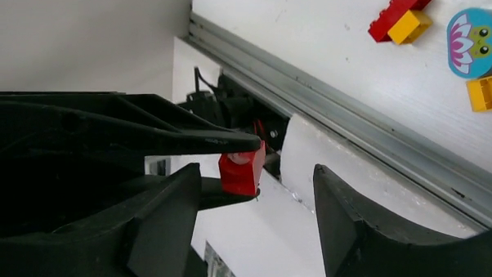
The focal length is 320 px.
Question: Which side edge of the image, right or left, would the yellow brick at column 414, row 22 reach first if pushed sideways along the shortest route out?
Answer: right

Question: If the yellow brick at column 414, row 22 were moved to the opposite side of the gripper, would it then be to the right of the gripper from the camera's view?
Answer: no

